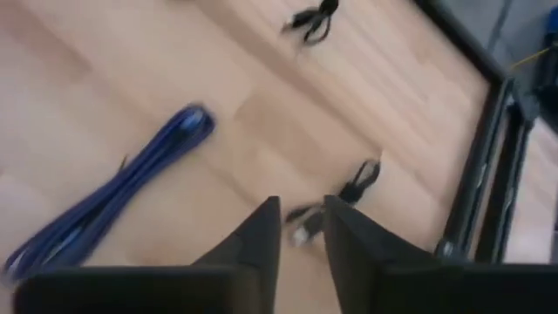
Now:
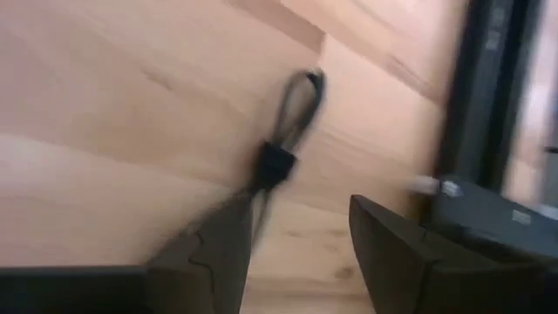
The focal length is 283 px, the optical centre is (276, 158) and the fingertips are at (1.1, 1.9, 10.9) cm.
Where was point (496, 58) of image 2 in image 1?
[484, 194]
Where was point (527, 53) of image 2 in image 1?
[513, 199]
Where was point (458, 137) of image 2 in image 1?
[457, 227]
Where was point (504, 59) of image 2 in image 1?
[491, 196]
